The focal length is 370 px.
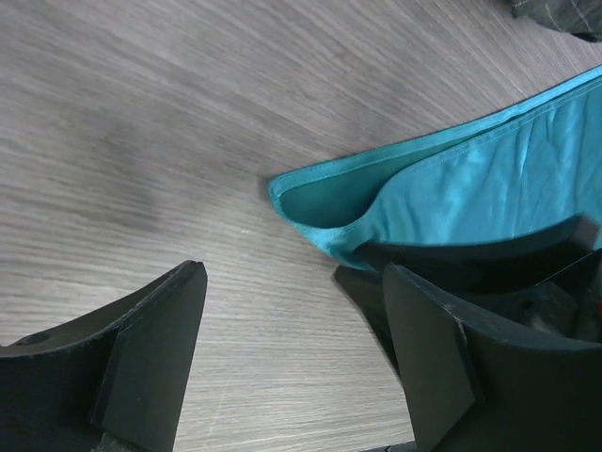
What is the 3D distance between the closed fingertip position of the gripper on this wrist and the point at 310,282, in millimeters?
82

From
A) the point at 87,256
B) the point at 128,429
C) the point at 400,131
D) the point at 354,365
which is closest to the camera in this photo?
the point at 128,429

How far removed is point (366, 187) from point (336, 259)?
48mm

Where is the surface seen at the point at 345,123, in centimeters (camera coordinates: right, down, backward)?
(2.4, -5.7, -20.4)

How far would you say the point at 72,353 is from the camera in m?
0.063

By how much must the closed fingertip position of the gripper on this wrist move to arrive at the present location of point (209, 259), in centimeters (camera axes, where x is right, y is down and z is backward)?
(-4.4, -0.2, -3.9)

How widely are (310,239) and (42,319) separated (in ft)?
0.437

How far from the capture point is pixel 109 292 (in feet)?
0.549

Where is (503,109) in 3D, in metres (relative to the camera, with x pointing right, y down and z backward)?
(0.150, -0.088, -0.273)

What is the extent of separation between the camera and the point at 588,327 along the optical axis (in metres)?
0.124

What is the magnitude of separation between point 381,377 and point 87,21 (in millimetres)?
300

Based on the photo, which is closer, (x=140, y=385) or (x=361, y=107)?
(x=140, y=385)

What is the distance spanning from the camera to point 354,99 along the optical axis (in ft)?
0.661

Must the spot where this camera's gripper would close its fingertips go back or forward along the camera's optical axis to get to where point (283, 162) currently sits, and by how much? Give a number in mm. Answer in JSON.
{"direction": "forward", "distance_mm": 43}

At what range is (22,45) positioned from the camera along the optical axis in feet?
0.409

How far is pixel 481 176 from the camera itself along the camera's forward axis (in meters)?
0.282

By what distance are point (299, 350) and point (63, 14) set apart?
0.691 feet

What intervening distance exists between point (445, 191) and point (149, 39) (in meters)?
0.211

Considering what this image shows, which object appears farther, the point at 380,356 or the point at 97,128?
the point at 380,356

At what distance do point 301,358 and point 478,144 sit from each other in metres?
0.197

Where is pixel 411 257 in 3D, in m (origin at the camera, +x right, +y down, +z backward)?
(0.061, 0.016, -0.204)

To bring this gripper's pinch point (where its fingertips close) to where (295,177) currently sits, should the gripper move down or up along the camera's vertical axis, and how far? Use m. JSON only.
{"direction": "up", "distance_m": 0.045}

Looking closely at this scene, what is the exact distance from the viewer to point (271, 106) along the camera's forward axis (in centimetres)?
17.8

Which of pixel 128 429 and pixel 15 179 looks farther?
pixel 15 179

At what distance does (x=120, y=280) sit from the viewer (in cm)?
16.8

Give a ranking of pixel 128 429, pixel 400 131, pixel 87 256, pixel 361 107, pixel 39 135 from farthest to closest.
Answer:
1. pixel 400 131
2. pixel 361 107
3. pixel 87 256
4. pixel 39 135
5. pixel 128 429

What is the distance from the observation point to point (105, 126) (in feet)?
0.476
